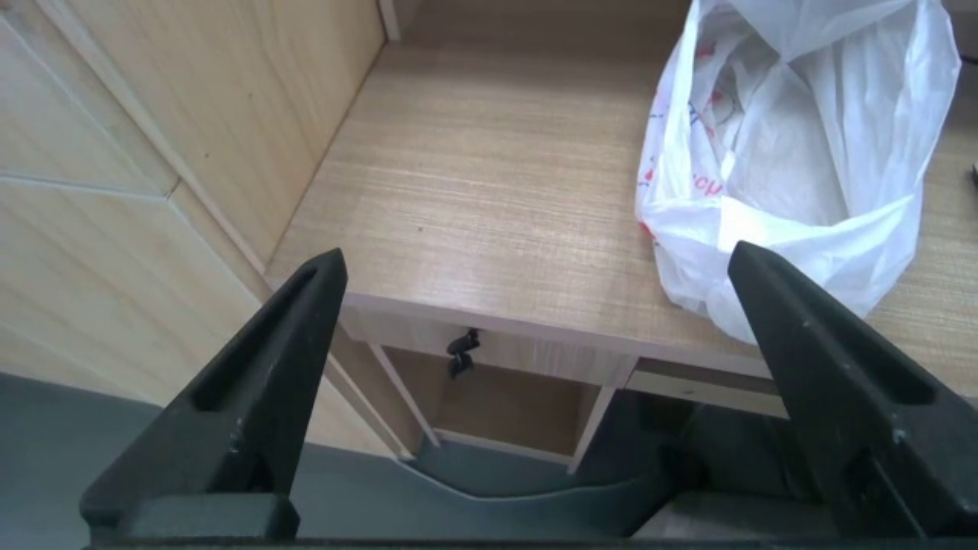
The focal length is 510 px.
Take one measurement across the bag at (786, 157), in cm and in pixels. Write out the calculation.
Physical span ≈ 18.2 cm
Endpoints: (648, 123), (922, 191)
Span in pixels = √((922 - 648)² + (191 - 123)²) = 282 px
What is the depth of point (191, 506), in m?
0.065
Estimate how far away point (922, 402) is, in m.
0.082
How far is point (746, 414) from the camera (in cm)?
100.4
